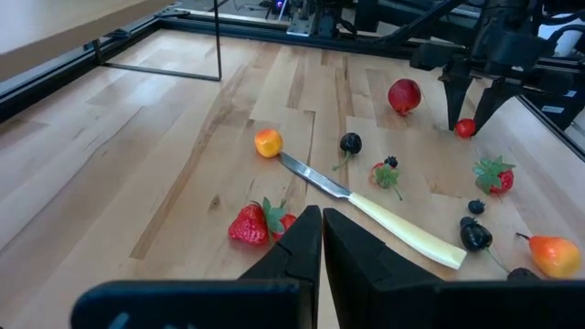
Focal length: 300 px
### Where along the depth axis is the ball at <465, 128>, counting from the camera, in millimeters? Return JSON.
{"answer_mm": 402}

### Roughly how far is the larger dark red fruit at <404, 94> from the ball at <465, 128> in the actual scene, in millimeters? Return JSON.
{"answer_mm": 95}

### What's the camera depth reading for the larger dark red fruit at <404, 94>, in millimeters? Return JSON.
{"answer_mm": 427}

